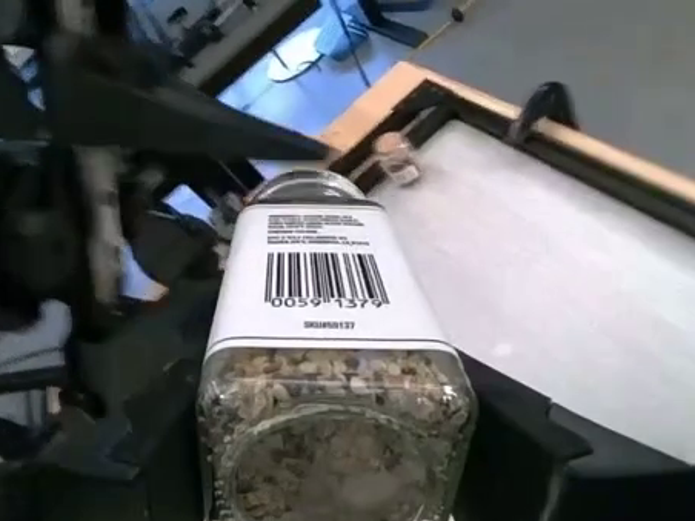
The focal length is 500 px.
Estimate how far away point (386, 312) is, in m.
0.090
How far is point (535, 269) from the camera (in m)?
0.458
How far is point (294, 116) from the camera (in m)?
2.626
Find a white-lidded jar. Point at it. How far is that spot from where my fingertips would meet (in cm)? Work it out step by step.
Where the fingertips would meet: at (323, 364), depth ≈ 10.9 cm
White-lidded jar: at (337, 406), depth ≈ 7.8 cm
Ahead = object depth − fingertip depth = 7.8 − 10.9 = -3.1 cm
Right of the fingertips ≈ -0.1 cm
Down from the fingertips ≈ 0.1 cm
Straight-line distance = √(ahead² + right² + down²) = √((-3.1)² + (-0.1)² + 0.1²) = 3.1 cm
